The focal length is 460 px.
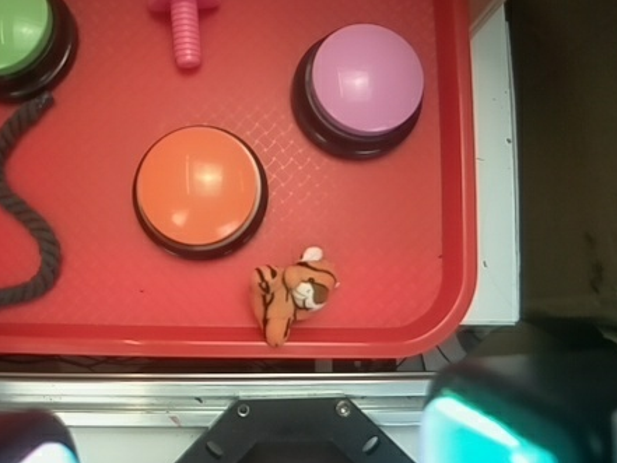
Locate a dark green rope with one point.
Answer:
[24,211]

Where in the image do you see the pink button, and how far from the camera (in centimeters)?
(360, 87), 30.0 centimeters

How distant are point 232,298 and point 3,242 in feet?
0.534

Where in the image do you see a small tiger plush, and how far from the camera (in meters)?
(291, 294), 0.284 meters

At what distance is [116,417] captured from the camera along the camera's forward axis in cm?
28.5

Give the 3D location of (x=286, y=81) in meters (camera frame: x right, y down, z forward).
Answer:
(-0.015, -0.104, 0.330)

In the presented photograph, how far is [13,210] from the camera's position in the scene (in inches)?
11.49

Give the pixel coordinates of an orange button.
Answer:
(199, 188)

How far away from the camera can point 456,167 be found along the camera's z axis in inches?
12.89

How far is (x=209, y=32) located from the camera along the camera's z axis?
0.327 m

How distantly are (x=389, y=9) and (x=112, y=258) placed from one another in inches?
10.39

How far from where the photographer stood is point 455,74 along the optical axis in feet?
1.094

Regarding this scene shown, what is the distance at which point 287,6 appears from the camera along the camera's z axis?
33.8cm

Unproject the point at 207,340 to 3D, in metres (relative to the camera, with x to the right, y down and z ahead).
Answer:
(-0.064, 0.069, 0.287)

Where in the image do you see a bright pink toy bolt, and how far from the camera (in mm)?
(185,11), 312 mm

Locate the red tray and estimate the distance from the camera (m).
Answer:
(389,280), 0.319 m

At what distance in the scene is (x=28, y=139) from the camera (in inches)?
11.88

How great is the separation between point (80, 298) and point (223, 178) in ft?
0.412

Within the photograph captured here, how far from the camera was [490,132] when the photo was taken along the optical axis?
13.81 inches

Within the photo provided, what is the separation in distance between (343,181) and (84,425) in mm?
242
